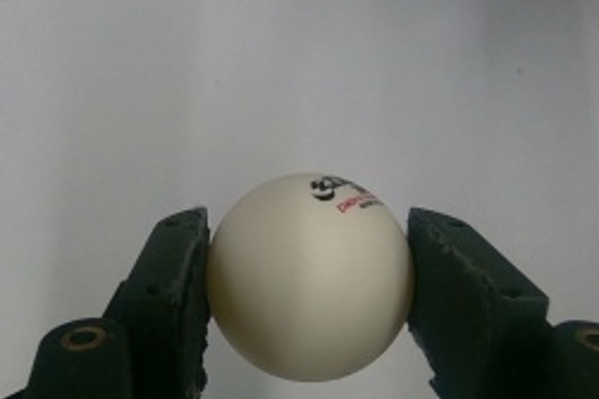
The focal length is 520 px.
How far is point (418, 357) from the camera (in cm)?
20.7
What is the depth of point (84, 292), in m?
0.234
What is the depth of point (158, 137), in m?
0.245
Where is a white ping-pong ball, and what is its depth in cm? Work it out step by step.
Location: (309, 271)
Edge pixels: (310, 175), (310, 381)
Apparent span = 381 - 175 = 206 px
Real span ≈ 3.2 cm
Depth = focal length * real span / apparent span = 520 * 3.2 / 206 = 8.1 cm
